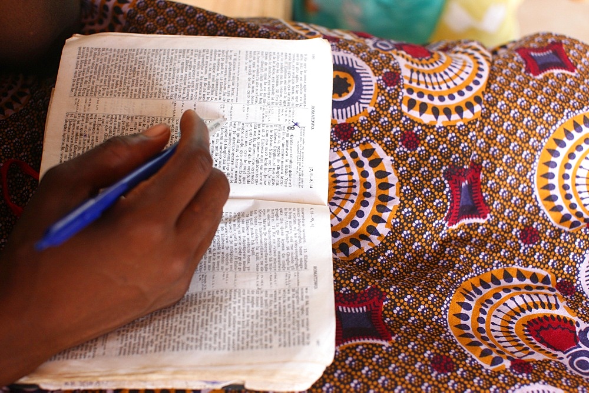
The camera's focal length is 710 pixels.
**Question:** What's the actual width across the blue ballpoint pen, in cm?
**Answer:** 0.8 cm.

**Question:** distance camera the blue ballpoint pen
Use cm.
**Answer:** 37.8 cm.

